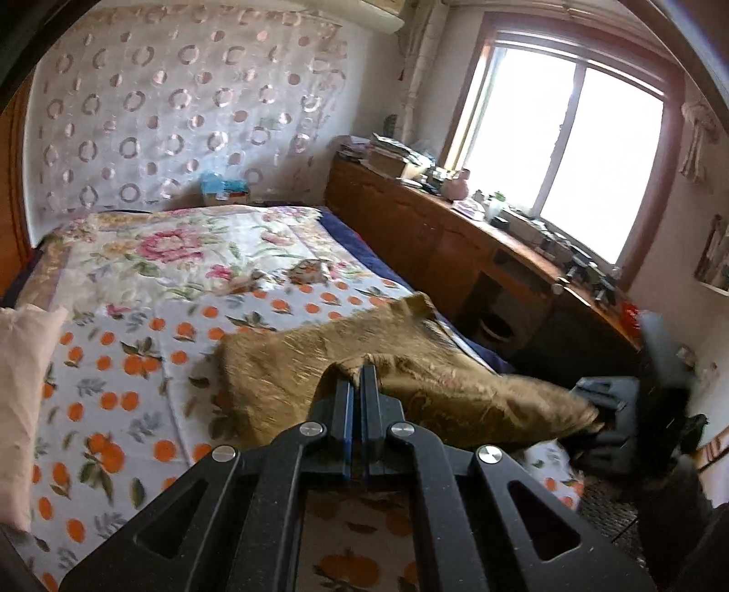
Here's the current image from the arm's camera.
Seen from the camera, the long wooden cabinet @ (432,237) lies at a depth of 148 cm.
The flowered bedspread @ (136,364) and the long wooden cabinet @ (432,237) are 148 cm apart.
Depth comparison of point (257,244) and the flowered bedspread @ (136,364): the farther is point (257,244).
The estimated distance from point (416,183) to point (257,244) is 111 cm.
Of point (236,339) and point (416,183), the one nearer the lens is point (236,339).
Of point (314,289) and point (500,334), the shallower in depth is point (314,289).
